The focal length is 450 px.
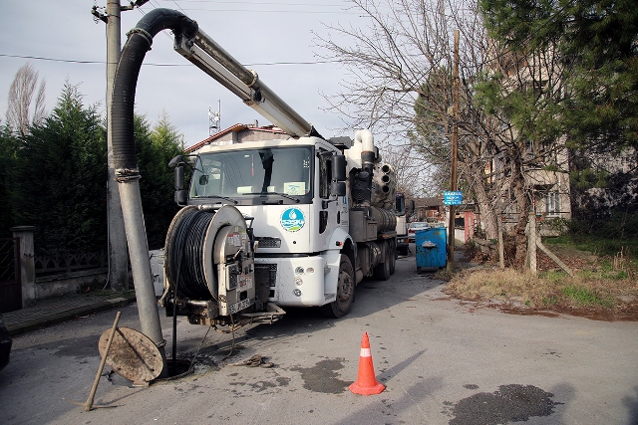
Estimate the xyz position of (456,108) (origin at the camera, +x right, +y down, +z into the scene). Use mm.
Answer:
(3920, -2965, 12820)

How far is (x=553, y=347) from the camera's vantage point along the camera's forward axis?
611 centimetres

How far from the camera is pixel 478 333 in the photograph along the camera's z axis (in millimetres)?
6953

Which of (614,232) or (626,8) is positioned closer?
(626,8)

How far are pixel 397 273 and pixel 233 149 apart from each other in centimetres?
873

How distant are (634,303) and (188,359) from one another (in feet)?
26.9

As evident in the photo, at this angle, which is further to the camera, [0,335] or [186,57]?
[186,57]

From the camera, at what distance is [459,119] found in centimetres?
1269

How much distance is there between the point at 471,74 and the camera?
45.6 ft

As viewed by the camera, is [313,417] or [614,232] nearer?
[313,417]

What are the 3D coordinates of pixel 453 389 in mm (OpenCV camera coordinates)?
(1399, 1851, 4676)

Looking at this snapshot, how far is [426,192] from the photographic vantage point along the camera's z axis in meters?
16.7

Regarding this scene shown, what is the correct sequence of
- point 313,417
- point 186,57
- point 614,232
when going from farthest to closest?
point 614,232
point 186,57
point 313,417

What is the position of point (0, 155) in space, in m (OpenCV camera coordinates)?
(-7.78, -1.39, 10.95)

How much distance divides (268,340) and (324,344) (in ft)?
2.90

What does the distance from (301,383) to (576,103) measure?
7.09m

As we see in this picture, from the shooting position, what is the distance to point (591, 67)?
794 cm

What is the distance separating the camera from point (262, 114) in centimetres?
780

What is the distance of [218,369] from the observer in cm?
543

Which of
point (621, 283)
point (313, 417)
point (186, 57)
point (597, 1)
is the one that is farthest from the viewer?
point (621, 283)

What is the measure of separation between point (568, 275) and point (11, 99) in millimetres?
32492

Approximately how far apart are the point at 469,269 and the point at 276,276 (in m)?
8.45

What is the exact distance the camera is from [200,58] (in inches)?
245
